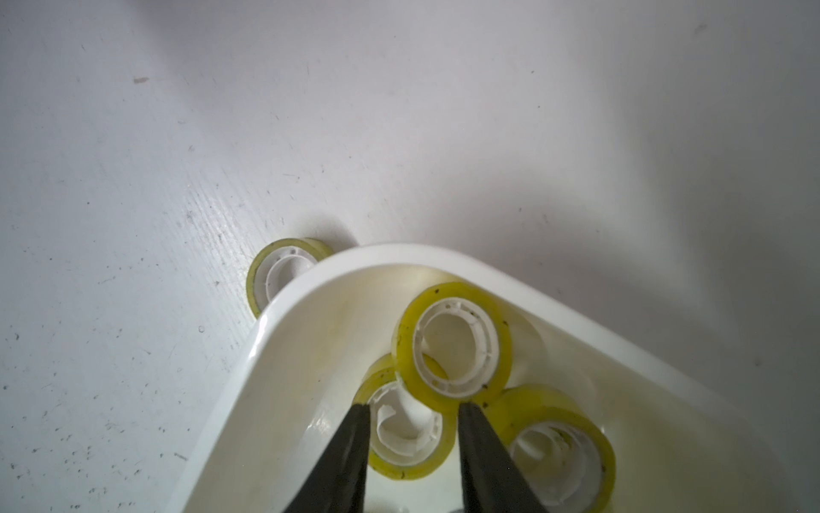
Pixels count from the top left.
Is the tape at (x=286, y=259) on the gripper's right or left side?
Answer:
Left
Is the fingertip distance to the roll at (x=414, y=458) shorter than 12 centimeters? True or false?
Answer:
True
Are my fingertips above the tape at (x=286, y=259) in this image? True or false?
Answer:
False
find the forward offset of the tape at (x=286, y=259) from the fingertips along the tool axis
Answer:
0.059 meters
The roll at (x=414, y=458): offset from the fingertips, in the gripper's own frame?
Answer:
Right: 0.001 meters, down: 0.048 meters, forward: 0.015 meters
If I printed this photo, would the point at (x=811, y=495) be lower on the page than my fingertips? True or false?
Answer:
True
